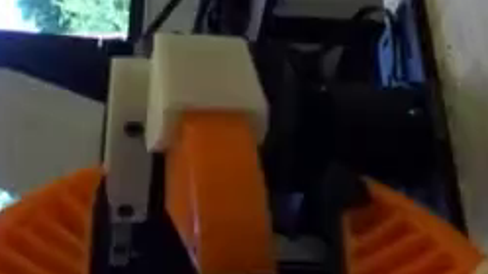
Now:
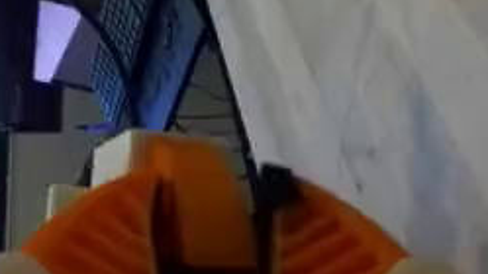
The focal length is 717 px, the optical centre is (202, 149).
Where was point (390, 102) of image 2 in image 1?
out of view
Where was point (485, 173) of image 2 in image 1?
out of view
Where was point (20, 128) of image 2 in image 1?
out of view
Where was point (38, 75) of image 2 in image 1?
out of view
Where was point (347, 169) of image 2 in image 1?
out of view
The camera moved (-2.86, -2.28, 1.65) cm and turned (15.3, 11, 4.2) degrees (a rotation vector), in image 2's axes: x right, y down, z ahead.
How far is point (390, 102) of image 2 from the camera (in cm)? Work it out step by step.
Same point in image 1: out of view, so can't triangulate
Depth by eye: about 40.2 cm
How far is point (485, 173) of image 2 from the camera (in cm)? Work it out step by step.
Same point in image 1: out of view, so can't triangulate
Depth by eye: about 31.9 cm
